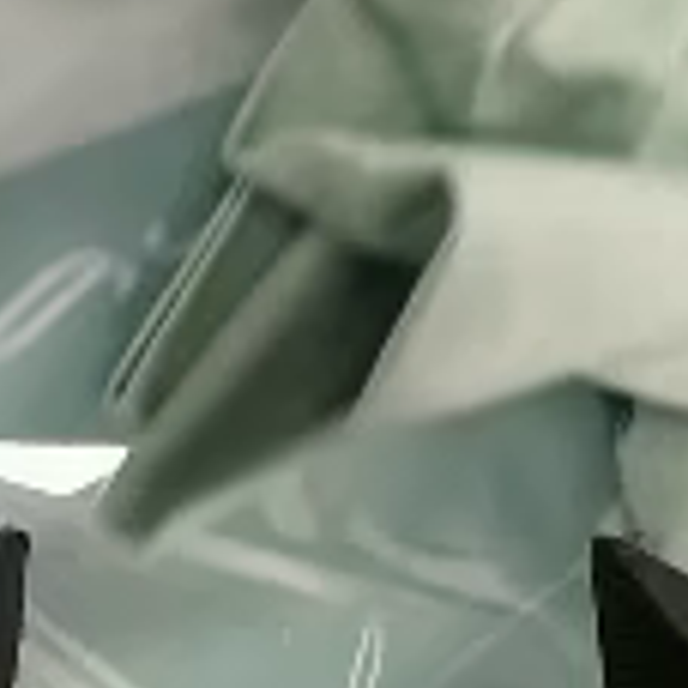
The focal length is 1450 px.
farther from camera (point 196,286 vs point 389,497) ... point 389,497
farthest of point 190,238 and point 455,672 ... point 455,672
point 9,33 camera distance ... 7in
depth of point 262,39 ... 8in
point 117,69 range from camera ... 7in
